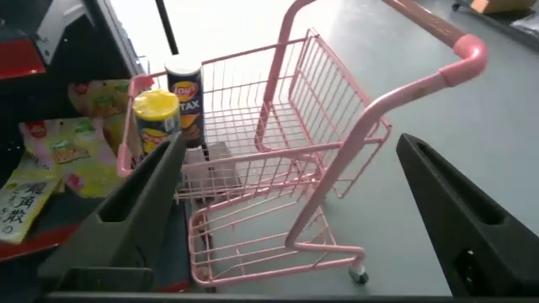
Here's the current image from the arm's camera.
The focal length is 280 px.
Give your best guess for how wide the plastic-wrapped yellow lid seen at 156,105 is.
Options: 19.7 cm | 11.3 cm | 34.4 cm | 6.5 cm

6.5 cm

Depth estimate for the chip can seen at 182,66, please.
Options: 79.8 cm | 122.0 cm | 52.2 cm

52.2 cm

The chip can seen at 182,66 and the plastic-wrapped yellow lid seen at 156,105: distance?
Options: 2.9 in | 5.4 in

5.4 in

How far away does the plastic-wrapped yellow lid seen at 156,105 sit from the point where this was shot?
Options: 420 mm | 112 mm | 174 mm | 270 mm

420 mm

